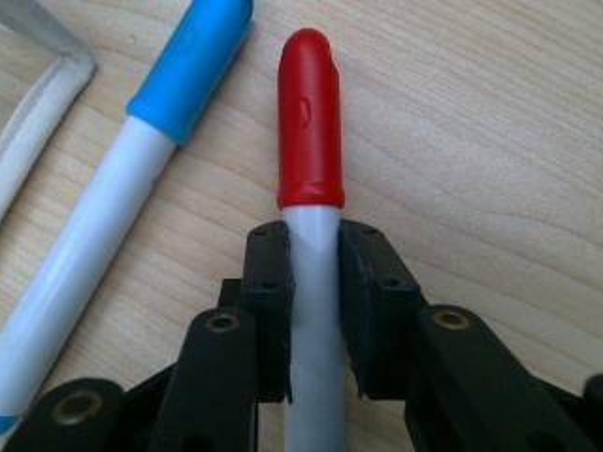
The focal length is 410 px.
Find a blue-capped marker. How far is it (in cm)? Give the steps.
Location: (164, 108)
Opposite edges: (79, 201), (127, 228)
Size in the image = sqrt((127 - 79)^2 + (228 - 201)^2) = 55 px
Actual size: about 1.3 cm
Depth = focal length * actual size / size in the image = 410 * 1.3 / 55 = 9.7 cm
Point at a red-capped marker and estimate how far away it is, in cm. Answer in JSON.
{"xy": [311, 191], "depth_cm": 8.5}
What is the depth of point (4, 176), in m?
0.112
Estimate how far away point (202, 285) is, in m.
0.114
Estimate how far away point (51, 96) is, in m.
0.115
